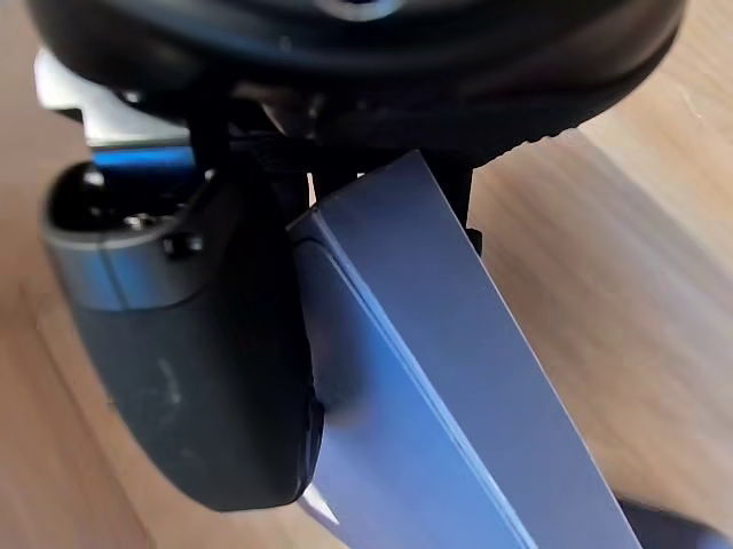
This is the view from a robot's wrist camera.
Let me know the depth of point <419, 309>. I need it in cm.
About 7.3 cm
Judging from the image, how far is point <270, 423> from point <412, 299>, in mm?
About 36 mm
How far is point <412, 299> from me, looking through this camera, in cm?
About 7.2 cm
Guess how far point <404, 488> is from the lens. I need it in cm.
About 9.8 cm
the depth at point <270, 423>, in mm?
About 63 mm
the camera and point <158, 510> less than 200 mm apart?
No
